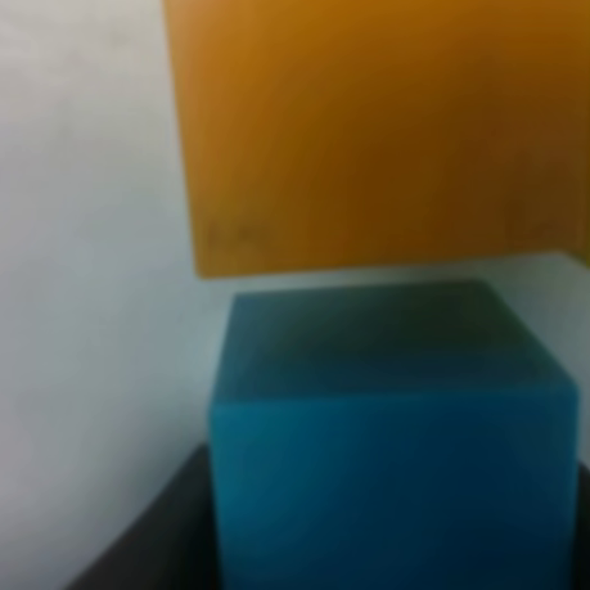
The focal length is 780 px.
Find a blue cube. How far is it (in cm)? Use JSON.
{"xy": [395, 423], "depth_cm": 9.2}
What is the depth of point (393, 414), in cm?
9.2
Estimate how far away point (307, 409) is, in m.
0.09
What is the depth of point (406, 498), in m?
0.10
